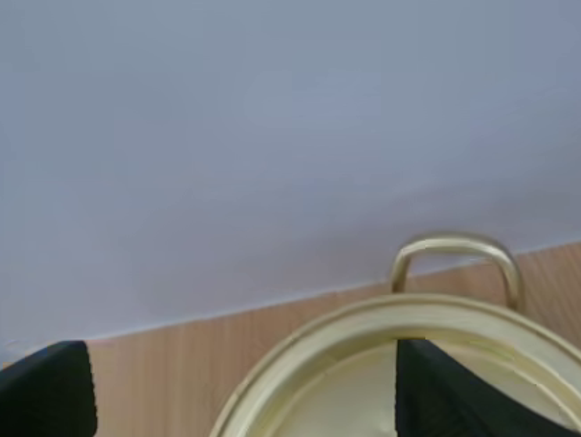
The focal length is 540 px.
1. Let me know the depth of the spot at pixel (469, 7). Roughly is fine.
That's 15 centimetres.
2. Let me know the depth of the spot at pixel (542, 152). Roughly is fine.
That's 22 centimetres.
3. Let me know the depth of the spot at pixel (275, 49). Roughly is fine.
That's 16 centimetres.
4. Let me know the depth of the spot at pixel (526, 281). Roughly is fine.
That's 29 centimetres.
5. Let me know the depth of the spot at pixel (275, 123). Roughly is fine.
That's 19 centimetres.
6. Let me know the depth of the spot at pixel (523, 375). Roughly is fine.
That's 20 centimetres.
